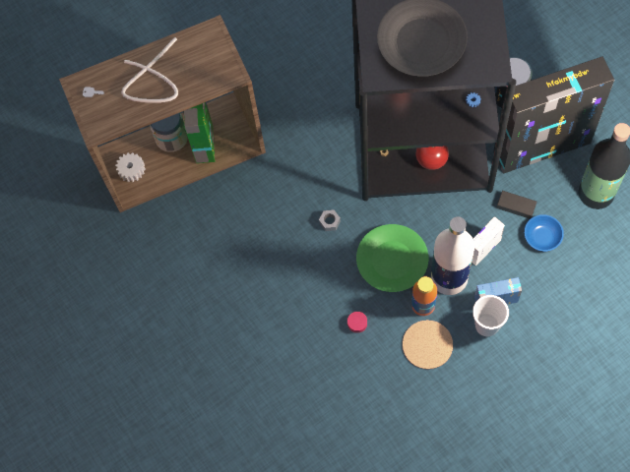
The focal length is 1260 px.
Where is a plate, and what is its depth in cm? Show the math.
Position in the image: (392, 258)
Edge pixels: (356, 258), (427, 258)
Size in pixels = 427 − 356 = 71 px
True size ≈ 14.6 cm
Depth = focal length × true size / size in pixels = 1260 × 14.6 / 71 = 259.1 cm
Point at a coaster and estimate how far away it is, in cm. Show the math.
Position in the image: (427, 344)
Edge pixels: (403, 344), (452, 344)
Size in pixels = 452 − 403 = 49 px
True size ≈ 9.9 cm
Depth = focal length × true size / size in pixels = 1260 × 9.9 / 49 = 254.6 cm
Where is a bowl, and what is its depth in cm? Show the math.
Position in the image: (543, 232)
Edge pixels: (525, 232), (563, 232)
Size in pixels = 563 − 525 = 38 px
True size ≈ 7.8 cm
Depth = focal length × true size / size in pixels = 1260 × 7.8 / 38 = 258.6 cm
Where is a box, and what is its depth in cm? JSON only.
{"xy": [555, 113], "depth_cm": 247.4}
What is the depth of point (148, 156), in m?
2.720
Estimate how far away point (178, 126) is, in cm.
264.2
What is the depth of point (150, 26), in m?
2.847
